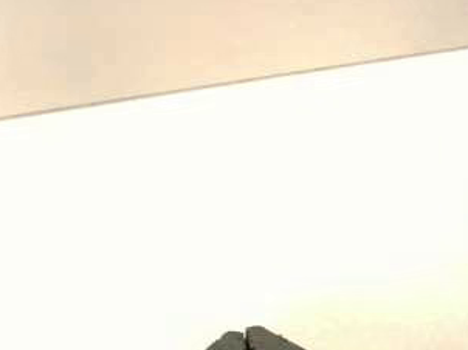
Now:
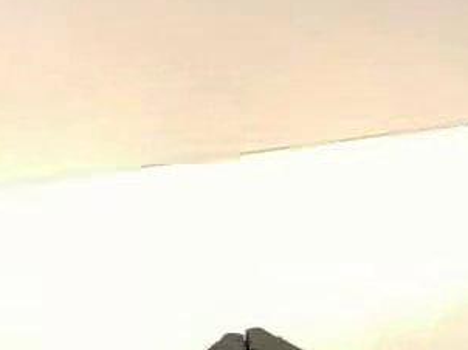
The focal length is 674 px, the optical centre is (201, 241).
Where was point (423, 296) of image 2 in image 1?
[251, 306]
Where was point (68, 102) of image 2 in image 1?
out of view
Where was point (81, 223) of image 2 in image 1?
out of view
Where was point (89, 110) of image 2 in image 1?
out of view
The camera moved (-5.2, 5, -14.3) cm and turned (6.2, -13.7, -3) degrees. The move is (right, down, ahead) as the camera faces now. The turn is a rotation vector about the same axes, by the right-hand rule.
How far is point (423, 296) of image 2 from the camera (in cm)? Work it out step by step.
In image 1: (251, 306)
Lens distortion: small
With the camera's turn undone = (251, 306) rotated by (-6.2, 13.7, 3) degrees = (416, 393)
Disparity in y = 393 - 296 = 97 px
Pixels from centre = 393 - 241 = 152 px
Depth = (focal length * move down - pixels from centre * move ahead) / disparity = (674 * 5 - 152 * (-14.3)) / 97 = (3370 - (-2173.6)) / 97 = 5543.6 / 97 = 57.2 cm
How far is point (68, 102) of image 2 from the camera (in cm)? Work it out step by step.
In image 1: out of view, so can't triangulate
Estimated depth ~ 66.3 cm
